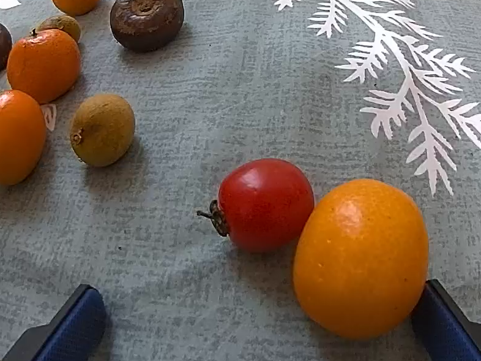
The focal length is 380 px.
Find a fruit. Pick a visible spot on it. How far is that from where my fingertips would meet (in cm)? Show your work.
Where the fingertips would meet: pixel (261, 283), depth ≈ 12.9 cm
Fruit: pixel (262, 205), depth ≈ 10.7 cm
Ahead = object depth - fingertip depth = 10.7 - 12.9 = -2.2 cm
Right of the fingertips ≈ 0.0 cm
Down from the fingertips ≈ -2.9 cm
Distance = √(ahead² + right² + down²) = √((-2.2)² + 0.0² + (-2.9)²) = 3.6 cm
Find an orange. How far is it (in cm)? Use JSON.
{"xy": [361, 252], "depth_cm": 8.5}
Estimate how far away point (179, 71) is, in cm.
17.2
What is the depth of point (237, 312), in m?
0.11
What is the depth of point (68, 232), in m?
0.12
